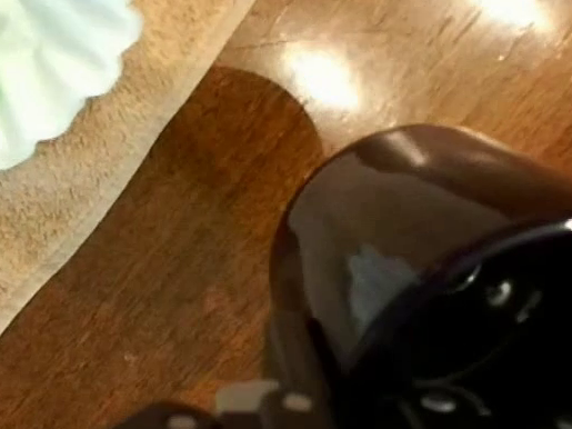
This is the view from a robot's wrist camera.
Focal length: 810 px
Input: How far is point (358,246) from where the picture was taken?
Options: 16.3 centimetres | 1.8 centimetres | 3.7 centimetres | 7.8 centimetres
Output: 16.3 centimetres
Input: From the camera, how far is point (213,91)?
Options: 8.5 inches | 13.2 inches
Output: 13.2 inches
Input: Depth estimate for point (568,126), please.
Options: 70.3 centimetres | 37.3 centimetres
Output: 37.3 centimetres
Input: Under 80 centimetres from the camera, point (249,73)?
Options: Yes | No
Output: Yes
